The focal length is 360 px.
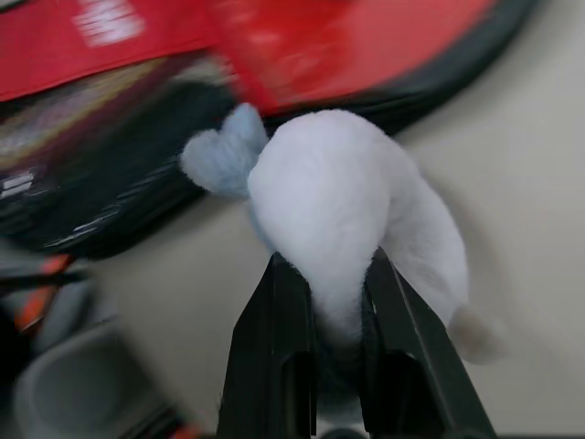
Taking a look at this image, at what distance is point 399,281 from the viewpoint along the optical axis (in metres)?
0.07

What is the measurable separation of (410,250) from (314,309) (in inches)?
1.70

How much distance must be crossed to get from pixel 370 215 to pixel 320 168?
0.046 feet

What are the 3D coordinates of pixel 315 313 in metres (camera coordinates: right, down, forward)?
(0.005, 0.018, 0.069)

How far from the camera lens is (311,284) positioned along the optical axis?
6.9 centimetres

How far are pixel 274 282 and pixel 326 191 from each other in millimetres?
20

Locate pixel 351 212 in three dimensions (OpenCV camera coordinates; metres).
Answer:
(0.012, -0.001, 0.070)

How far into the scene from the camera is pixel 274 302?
0.06 metres

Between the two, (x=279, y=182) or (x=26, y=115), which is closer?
(x=279, y=182)

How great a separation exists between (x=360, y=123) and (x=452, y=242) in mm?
46

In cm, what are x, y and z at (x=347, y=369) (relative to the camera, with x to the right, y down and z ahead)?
(1.2, 3.0, 7.2)

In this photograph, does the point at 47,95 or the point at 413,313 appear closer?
the point at 413,313

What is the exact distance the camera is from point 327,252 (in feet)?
0.22

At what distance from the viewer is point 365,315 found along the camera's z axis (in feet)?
0.22

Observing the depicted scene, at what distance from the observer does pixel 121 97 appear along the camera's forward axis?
17.3 centimetres

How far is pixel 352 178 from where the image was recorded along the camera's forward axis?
7.3 centimetres

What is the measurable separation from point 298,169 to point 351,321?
0.03 meters

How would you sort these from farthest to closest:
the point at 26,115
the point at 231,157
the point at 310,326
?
the point at 26,115 > the point at 231,157 > the point at 310,326

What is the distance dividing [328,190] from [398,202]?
0.100 feet

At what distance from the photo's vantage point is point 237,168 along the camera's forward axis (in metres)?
0.09

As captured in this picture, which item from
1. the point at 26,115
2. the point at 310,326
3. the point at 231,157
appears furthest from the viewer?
the point at 26,115

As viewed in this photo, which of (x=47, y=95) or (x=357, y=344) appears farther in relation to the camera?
(x=47, y=95)

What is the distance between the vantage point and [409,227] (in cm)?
9.9
